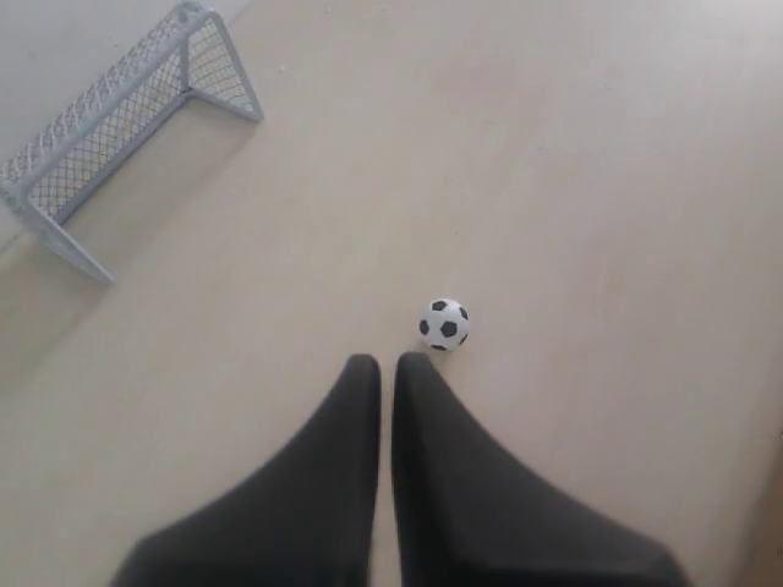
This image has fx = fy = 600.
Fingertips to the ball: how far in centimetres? 27.4 cm.
